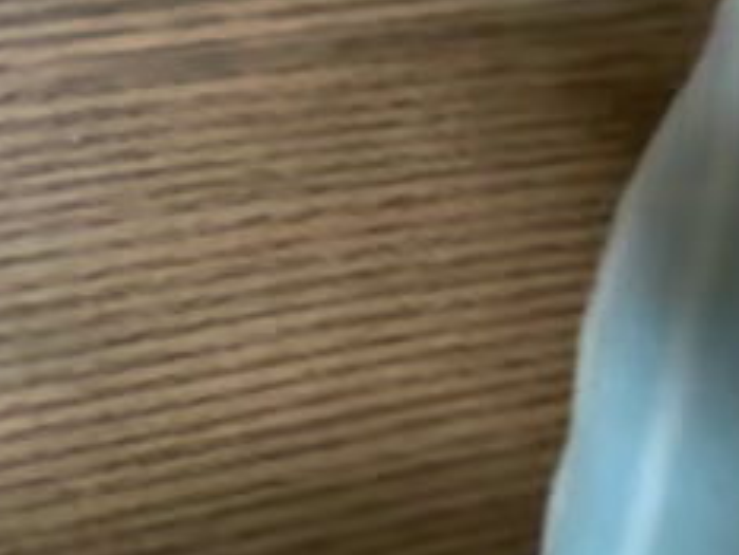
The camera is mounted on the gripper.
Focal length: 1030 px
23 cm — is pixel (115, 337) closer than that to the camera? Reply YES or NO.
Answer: YES
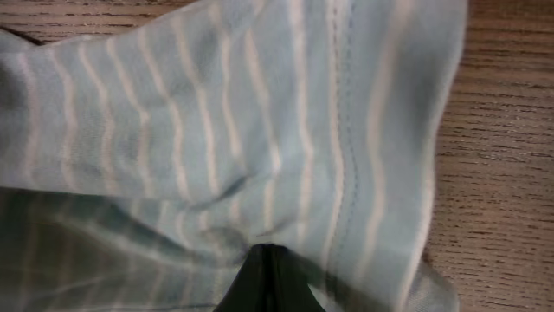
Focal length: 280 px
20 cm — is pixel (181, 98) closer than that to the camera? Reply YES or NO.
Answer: YES
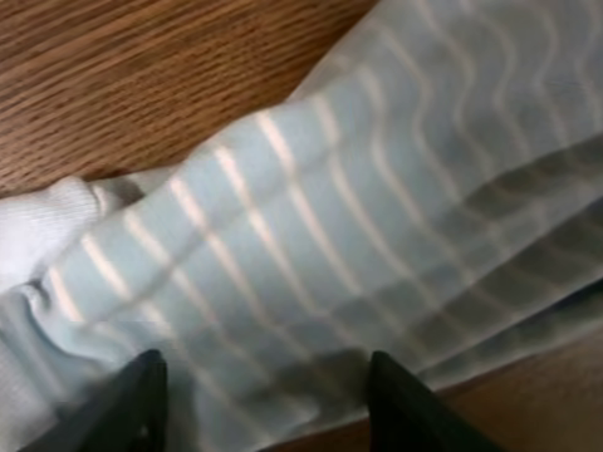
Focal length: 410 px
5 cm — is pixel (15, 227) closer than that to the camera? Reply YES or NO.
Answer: NO
